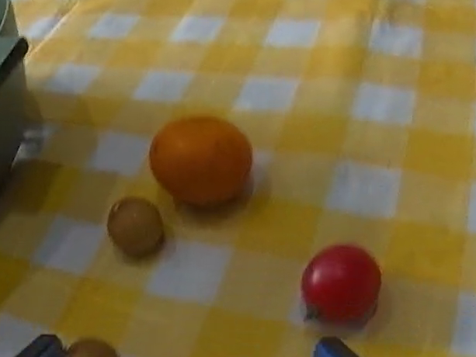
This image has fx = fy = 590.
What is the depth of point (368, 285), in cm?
19.8
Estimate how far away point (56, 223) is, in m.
0.276
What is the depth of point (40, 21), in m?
0.415
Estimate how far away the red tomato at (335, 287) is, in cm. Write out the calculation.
Actual size ~ 3.0 cm
Endpoints: (300, 287), (381, 287)
Size in pixels = 381 - 300 = 81 px
Distance from the camera = focal length * actual size / size in pixels = 590 * 3.0 / 81 = 21.9 cm
